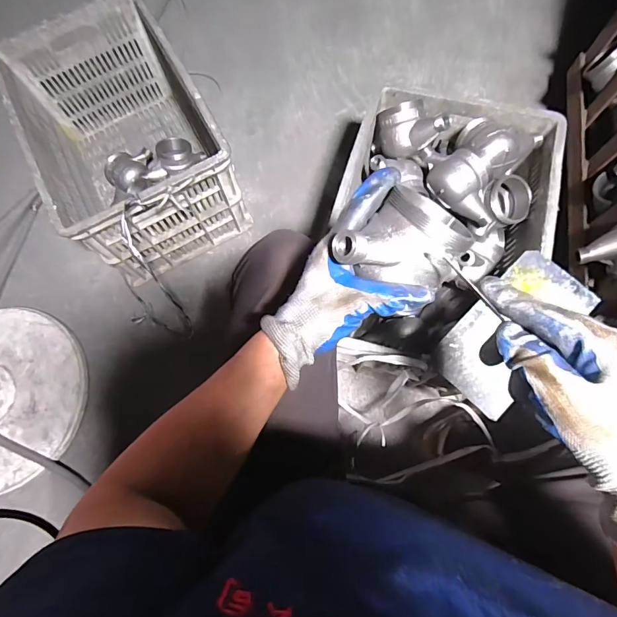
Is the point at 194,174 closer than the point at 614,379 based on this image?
No

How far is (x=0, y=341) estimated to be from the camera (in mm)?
811

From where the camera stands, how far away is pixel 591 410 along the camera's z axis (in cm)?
22.6

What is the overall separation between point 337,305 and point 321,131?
2.579 feet

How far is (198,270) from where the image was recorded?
878mm

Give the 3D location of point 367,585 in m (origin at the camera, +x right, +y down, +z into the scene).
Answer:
(0.025, 0.116, 0.166)

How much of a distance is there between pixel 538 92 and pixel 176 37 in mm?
918

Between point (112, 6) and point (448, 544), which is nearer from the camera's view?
point (448, 544)

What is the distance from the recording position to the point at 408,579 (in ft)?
0.567

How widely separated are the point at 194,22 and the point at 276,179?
0.520 meters

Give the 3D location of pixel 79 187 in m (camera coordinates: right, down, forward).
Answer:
(-0.477, -0.251, 0.813)

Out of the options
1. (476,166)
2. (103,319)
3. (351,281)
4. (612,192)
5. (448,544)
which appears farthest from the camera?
(103,319)

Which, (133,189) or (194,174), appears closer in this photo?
(194,174)

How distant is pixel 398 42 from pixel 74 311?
1.030 meters

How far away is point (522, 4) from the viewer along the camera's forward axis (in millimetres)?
1046

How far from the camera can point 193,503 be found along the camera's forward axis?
282mm

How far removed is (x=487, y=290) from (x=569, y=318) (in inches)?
2.14

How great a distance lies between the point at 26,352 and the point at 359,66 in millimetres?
1017

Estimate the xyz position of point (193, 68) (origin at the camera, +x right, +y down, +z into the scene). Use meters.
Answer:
(-0.296, -0.617, 1.016)

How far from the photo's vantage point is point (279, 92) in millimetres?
1002

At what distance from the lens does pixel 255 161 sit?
3.131 feet

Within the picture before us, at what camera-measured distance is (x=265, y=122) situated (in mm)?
984

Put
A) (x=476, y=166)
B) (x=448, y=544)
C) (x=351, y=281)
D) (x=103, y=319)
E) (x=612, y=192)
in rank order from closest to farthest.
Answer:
(x=448, y=544) < (x=351, y=281) < (x=476, y=166) < (x=612, y=192) < (x=103, y=319)
